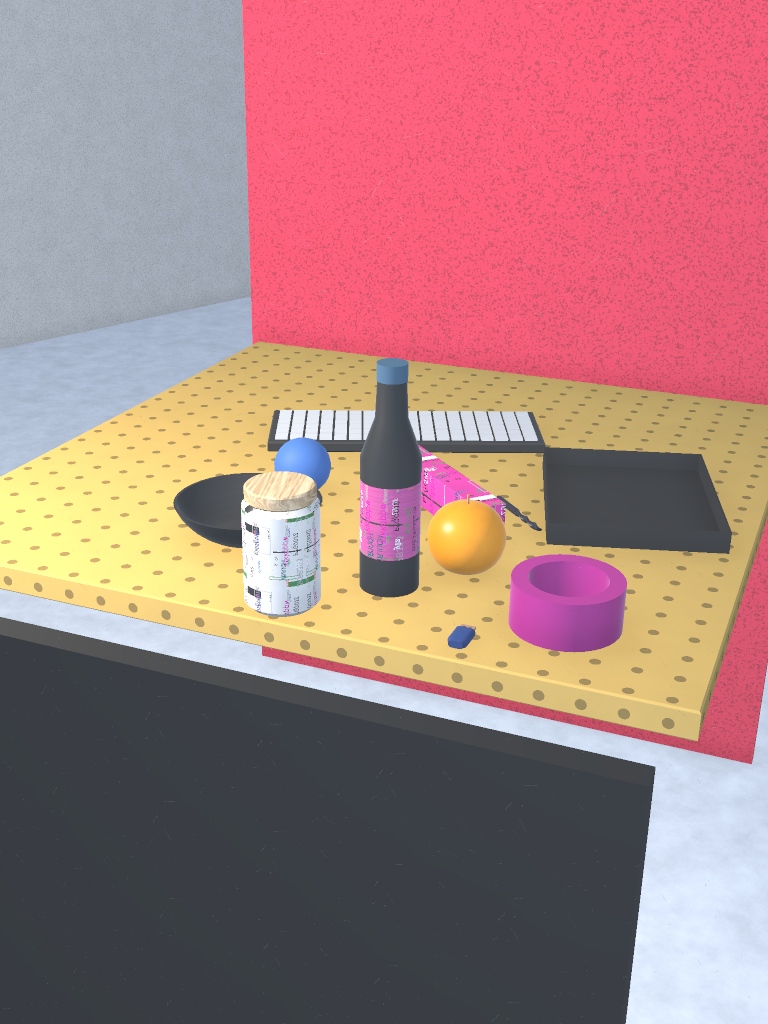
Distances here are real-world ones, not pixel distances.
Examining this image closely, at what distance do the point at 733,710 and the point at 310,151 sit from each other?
1112mm

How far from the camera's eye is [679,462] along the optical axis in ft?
5.063

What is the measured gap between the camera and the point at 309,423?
165.2 centimetres

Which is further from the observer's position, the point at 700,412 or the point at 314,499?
the point at 700,412

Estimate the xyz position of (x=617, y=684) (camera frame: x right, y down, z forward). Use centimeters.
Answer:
(20.3, 15.0, 107.7)

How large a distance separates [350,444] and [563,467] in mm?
273

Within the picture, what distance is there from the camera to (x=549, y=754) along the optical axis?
2.264ft

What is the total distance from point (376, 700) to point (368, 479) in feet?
3.495

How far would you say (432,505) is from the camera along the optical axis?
1410mm

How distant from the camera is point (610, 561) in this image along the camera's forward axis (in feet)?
4.287

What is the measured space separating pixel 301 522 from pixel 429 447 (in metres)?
0.480

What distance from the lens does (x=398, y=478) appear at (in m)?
1.175

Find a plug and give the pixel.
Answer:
[461,636]

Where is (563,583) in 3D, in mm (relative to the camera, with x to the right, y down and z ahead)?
(174, 69, 1203)

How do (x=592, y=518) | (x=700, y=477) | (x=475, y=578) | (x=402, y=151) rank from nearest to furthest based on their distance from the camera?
(x=475, y=578) → (x=592, y=518) → (x=700, y=477) → (x=402, y=151)

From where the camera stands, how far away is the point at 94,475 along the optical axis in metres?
1.515

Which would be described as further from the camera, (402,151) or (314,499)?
(402,151)

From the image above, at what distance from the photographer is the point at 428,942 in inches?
30.06
